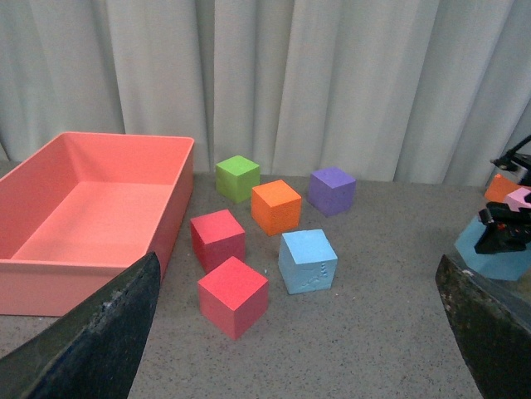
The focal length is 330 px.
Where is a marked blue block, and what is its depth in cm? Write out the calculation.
Pixel: (307, 257)
Edges: (303, 230), (312, 290)
Apparent size = sqrt((312 - 303)**2 + (290 - 230)**2) = 61 px
Real size ~ 8.3 cm
Distance = focal length * real size / apparent size = 330 * 8.3 / 61 = 44.9 cm
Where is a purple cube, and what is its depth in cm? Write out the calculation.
Pixel: (333, 187)
Edges: (308, 189), (353, 194)
Apparent size = sqrt((353 - 308)**2 + (194 - 189)**2) = 45 px
Real size ~ 8.2 cm
Distance = focal length * real size / apparent size = 330 * 8.2 / 45 = 60.1 cm
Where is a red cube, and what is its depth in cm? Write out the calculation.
Pixel: (233, 291)
Edges: (208, 274), (259, 317)
Apparent size = sqrt((259 - 208)**2 + (317 - 274)**2) = 67 px
Real size ~ 8.3 cm
Distance = focal length * real size / apparent size = 330 * 8.3 / 67 = 40.9 cm
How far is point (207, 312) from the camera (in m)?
0.402
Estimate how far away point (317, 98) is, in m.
0.630
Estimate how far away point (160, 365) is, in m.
0.358
